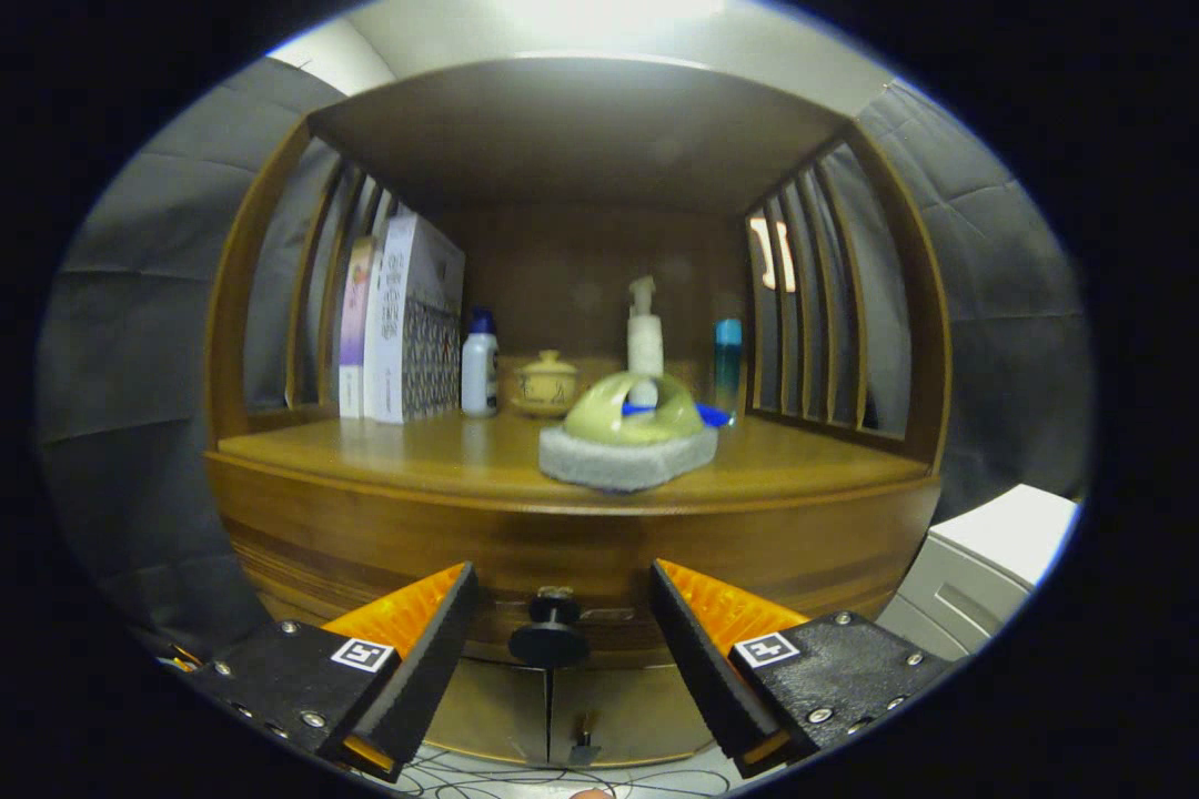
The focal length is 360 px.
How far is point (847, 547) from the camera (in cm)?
15.1
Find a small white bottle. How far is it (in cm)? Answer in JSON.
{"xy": [483, 347], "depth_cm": 39.2}
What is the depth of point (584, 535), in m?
0.153
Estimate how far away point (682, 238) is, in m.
0.488
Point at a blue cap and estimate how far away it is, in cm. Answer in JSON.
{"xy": [729, 325], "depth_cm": 41.1}
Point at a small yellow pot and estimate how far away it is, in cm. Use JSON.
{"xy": [546, 375], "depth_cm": 39.8}
